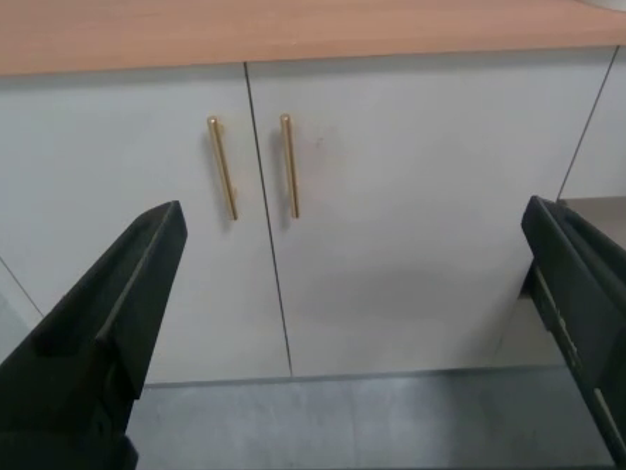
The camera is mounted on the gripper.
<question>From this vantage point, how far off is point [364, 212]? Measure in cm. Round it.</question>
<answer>64cm</answer>
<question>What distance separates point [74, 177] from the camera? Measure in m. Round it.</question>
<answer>0.56m</answer>
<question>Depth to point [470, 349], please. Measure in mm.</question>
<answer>905mm</answer>
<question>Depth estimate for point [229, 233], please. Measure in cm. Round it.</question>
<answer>65cm</answer>
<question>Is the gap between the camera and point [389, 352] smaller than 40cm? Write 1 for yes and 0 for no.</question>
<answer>0</answer>
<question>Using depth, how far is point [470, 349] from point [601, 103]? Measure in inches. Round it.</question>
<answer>21in</answer>
